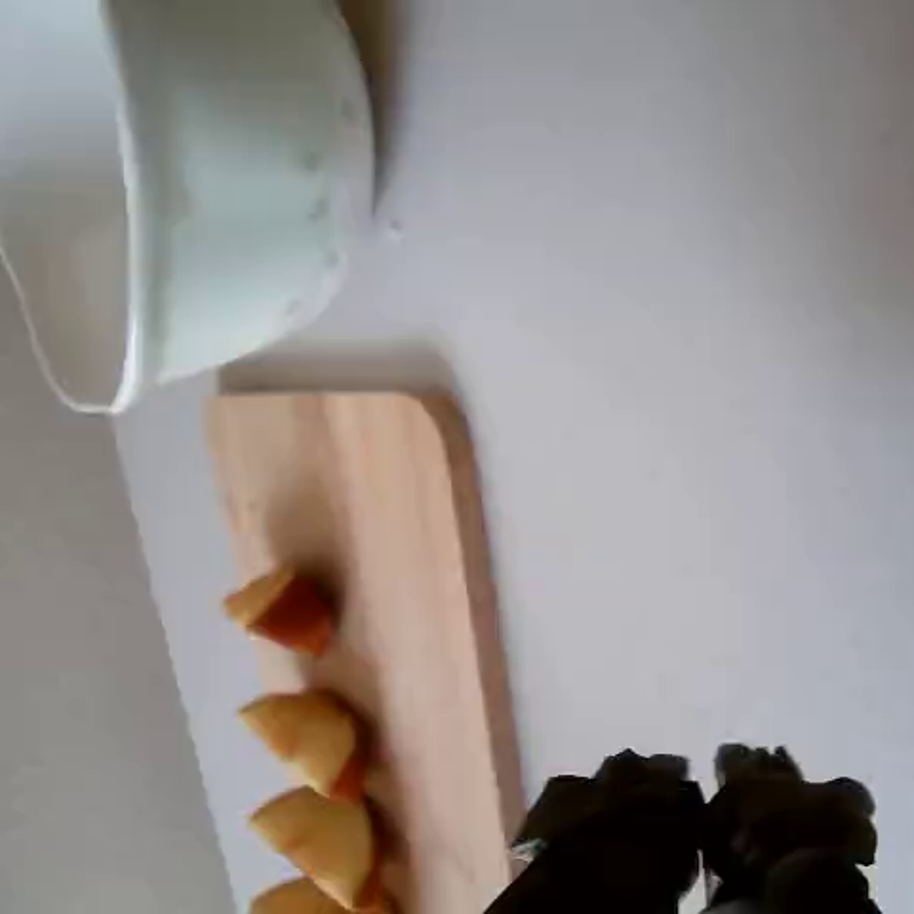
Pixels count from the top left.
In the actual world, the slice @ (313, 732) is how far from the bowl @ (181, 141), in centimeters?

18.0

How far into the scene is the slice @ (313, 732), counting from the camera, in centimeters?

22.4

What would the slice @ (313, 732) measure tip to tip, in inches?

1.7

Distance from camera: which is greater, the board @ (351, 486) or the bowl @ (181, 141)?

board

